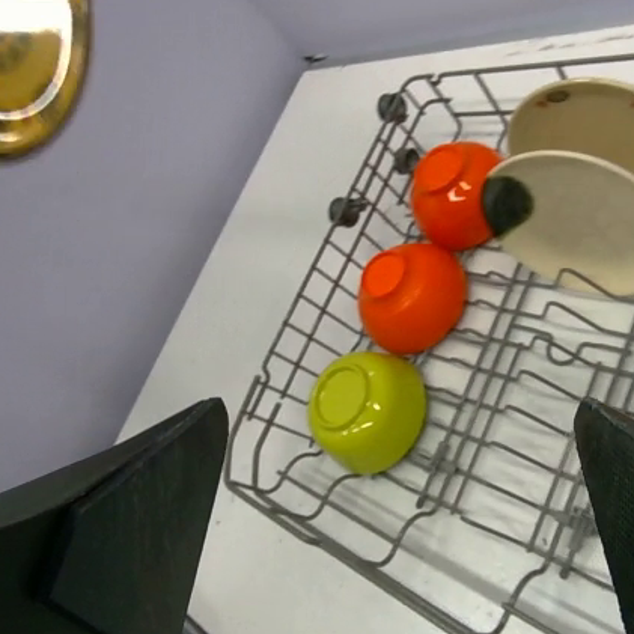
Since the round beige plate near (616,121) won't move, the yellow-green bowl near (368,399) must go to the right in the image to meet it.
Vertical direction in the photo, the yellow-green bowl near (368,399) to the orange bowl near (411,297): up.
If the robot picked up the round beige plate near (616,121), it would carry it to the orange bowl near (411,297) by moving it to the left in the frame.
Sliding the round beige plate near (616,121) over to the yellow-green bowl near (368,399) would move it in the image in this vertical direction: down.
